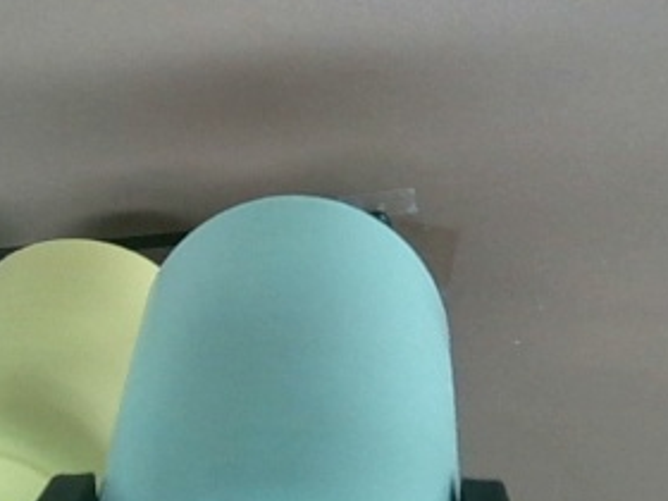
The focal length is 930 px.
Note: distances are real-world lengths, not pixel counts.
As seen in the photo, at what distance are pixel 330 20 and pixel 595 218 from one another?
128mm

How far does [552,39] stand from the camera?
1.110 ft

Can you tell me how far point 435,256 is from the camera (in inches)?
14.41

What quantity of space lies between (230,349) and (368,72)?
0.693 feet

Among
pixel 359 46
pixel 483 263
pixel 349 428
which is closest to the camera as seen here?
pixel 349 428

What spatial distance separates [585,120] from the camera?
1.140 ft

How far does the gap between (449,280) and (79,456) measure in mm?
186

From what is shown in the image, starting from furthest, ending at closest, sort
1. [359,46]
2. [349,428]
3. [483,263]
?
[483,263], [359,46], [349,428]

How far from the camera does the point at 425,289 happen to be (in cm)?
19.0

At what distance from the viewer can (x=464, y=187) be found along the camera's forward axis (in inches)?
14.04

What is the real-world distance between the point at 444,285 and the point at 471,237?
22mm

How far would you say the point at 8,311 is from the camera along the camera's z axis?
0.25m

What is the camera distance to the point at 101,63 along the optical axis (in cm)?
34.5

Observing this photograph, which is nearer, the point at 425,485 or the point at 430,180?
the point at 425,485

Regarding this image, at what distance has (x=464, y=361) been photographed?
0.38 metres

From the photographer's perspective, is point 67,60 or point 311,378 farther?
point 67,60

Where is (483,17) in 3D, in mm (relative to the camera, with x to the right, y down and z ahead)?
(55, -86, 336)

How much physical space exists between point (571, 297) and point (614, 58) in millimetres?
96

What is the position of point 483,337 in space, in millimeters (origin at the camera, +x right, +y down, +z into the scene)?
(60, 35, 376)

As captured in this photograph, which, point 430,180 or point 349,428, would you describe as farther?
point 430,180

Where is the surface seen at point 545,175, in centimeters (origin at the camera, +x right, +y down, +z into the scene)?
(8.2, -2.9, 35.5)

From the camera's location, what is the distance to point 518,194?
1.172ft

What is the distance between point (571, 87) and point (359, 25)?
0.08 m
